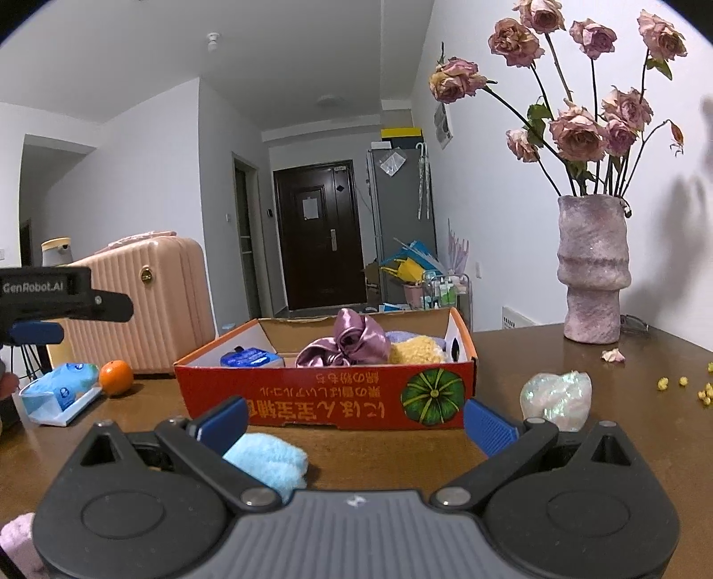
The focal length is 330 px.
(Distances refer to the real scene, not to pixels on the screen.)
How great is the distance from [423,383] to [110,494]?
10.46 inches

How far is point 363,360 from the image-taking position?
0.339 metres

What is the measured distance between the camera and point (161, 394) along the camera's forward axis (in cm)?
42.9

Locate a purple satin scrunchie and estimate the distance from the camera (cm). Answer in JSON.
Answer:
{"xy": [352, 341], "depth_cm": 34.6}

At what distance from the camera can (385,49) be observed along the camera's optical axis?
2.089 m

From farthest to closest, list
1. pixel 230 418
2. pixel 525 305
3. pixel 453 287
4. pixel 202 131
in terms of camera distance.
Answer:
pixel 202 131 → pixel 453 287 → pixel 525 305 → pixel 230 418

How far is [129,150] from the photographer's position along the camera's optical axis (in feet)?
7.602

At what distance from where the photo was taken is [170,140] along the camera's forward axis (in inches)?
90.85

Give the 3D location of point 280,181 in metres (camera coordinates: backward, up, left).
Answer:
(-4.468, 2.044, 1.126)

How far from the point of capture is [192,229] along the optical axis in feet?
8.226

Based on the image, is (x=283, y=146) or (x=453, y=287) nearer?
(x=453, y=287)

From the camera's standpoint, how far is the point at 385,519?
0.164 feet

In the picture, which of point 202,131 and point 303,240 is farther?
point 303,240

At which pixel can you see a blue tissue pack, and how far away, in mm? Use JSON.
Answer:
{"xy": [249, 357], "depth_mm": 383}

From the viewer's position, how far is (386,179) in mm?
2807

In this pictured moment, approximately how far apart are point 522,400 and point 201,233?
280.7 cm

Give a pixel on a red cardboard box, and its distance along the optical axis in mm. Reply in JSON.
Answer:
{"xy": [324, 401], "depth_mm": 311}

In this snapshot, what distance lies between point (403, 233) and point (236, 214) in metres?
1.782

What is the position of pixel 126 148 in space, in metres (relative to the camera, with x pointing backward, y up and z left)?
(-2.313, 1.678, 2.240)

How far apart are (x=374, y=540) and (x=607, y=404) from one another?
0.356m
